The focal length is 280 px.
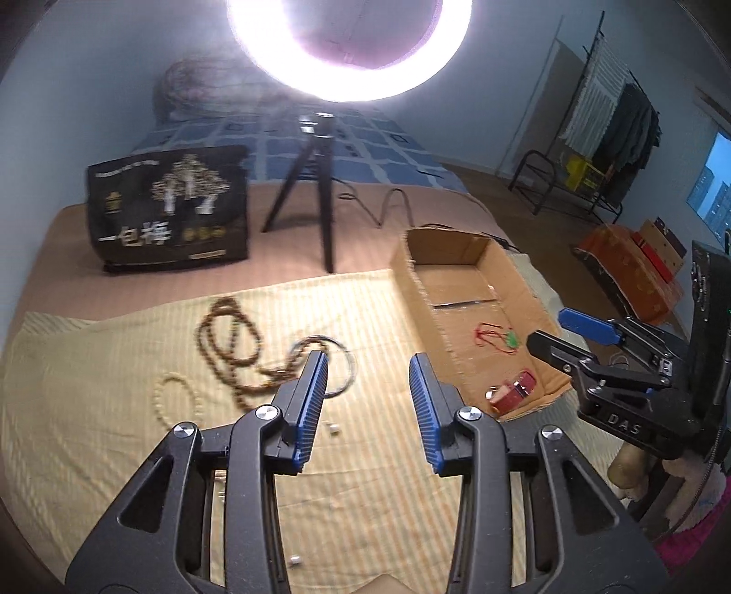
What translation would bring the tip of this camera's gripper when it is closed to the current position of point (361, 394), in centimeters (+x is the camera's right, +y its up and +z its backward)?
(-0.4, -6.9, -13.3)

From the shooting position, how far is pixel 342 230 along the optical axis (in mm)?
441

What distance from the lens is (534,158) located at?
1668 mm

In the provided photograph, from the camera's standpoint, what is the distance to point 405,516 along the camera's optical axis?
0.187m

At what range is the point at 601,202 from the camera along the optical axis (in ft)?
5.885

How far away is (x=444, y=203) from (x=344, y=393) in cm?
48.1

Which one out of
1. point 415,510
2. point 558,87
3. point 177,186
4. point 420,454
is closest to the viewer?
point 415,510

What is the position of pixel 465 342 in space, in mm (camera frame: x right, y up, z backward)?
(122, -66, -329)

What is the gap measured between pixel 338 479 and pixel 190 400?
15.4 centimetres

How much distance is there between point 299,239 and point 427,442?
36.5 cm

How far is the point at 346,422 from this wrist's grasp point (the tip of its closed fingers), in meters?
0.143

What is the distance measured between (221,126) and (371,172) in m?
0.539

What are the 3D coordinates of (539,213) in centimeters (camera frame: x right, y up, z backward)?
(120.4, 52.0, -164.5)

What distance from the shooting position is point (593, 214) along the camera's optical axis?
228.1cm

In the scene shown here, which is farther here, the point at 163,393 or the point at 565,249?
the point at 565,249

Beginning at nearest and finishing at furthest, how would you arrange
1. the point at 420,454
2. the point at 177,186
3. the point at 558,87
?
the point at 420,454, the point at 177,186, the point at 558,87

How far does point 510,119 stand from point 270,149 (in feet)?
5.931

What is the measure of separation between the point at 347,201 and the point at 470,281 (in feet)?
0.855

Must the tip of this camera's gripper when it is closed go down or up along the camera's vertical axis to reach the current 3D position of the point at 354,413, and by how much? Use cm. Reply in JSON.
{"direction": "down", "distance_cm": 8.4}

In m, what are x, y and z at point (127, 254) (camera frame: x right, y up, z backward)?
(-0.306, 0.043, -0.263)

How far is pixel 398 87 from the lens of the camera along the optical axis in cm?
26.1

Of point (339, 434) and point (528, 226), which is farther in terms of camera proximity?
point (528, 226)

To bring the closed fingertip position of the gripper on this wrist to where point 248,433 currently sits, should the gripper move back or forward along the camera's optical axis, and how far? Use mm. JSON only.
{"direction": "back", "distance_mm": 65}

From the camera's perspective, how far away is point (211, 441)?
66 mm

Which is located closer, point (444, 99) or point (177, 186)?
point (177, 186)

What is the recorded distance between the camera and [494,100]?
4.737 feet

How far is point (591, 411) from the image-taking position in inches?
4.02
